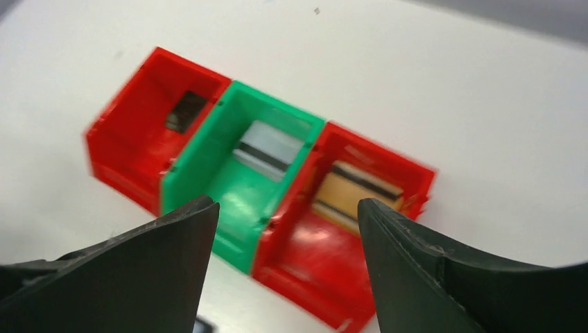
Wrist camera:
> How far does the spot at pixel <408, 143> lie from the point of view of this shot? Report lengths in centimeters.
about 37.5 centimeters
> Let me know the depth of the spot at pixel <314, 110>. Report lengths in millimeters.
about 407 millimeters
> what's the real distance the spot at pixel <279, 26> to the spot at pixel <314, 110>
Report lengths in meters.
about 0.162 meters
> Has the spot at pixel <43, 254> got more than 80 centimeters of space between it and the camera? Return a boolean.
false
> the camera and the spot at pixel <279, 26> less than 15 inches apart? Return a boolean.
false
